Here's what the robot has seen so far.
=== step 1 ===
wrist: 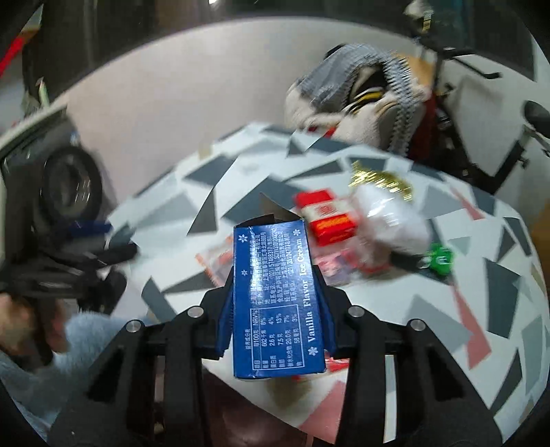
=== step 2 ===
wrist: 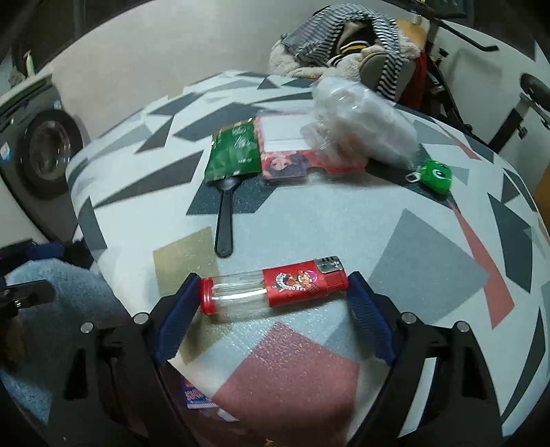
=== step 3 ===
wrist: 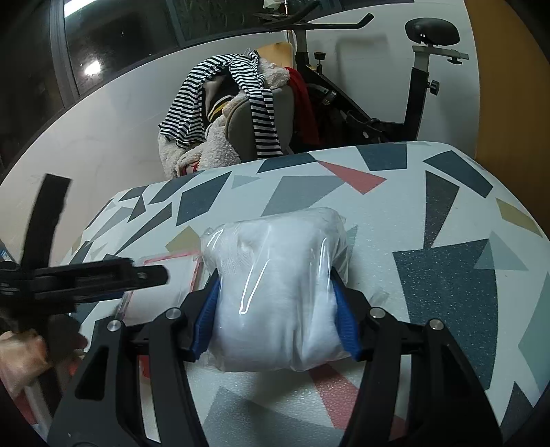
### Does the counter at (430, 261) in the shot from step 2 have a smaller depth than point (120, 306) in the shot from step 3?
Yep

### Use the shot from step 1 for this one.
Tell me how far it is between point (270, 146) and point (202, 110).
Roughly 0.69 metres

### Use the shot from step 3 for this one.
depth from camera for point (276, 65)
Roughly 0.64 metres

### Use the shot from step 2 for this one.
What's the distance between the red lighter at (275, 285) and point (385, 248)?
Roughly 0.09 metres

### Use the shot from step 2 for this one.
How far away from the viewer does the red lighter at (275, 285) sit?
Roughly 0.11 metres

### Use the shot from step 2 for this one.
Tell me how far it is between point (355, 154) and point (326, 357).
Roughly 0.17 metres

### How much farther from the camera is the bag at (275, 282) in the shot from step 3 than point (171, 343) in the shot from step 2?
0.03 metres

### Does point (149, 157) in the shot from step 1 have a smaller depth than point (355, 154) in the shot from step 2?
Nope

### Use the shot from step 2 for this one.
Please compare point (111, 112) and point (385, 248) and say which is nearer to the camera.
Point (385, 248)

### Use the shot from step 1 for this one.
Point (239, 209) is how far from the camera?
Roughly 0.36 metres

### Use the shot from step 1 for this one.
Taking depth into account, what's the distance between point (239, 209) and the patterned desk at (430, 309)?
Roughly 0.33 metres

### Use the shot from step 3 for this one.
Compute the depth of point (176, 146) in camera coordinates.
Roughly 0.79 metres

